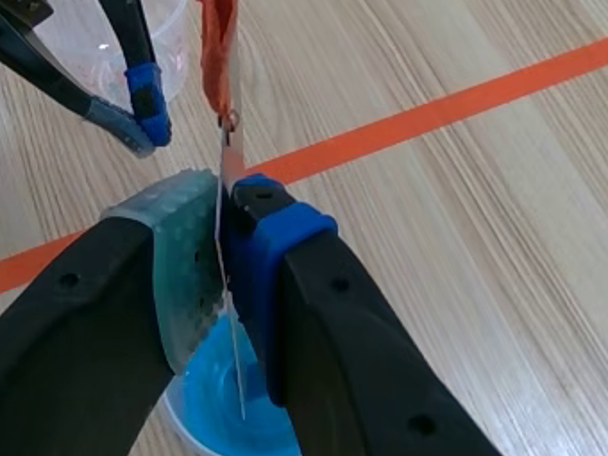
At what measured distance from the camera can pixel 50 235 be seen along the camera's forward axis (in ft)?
1.412

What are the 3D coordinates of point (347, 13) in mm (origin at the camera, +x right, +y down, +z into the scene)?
(32, -156, 501)

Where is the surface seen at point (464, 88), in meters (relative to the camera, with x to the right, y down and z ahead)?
(0.110, -0.097, 0.480)

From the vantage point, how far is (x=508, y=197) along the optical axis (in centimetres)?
44.9

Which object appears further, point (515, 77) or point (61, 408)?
point (515, 77)

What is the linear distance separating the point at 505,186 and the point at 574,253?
59mm

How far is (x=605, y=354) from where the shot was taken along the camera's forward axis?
0.413 metres

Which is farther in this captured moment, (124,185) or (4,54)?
(124,185)

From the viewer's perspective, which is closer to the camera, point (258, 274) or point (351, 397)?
point (351, 397)

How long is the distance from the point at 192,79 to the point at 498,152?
0.211 m

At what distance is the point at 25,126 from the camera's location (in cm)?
45.9

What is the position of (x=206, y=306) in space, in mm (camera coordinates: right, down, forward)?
(-17, 14, 125)

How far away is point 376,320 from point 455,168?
1.266ft

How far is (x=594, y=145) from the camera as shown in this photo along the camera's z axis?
0.465m

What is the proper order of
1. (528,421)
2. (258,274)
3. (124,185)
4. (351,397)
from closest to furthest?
(351,397)
(258,274)
(528,421)
(124,185)

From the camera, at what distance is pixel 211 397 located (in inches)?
14.43

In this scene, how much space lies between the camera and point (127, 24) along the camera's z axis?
0.250m

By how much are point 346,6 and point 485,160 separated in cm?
15.3

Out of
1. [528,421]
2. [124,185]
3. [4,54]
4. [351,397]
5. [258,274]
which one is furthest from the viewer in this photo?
[124,185]

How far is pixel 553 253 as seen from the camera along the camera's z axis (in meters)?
0.436

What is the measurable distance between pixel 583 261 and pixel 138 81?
0.303 meters

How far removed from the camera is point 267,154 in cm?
45.5

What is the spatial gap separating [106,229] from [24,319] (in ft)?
0.076
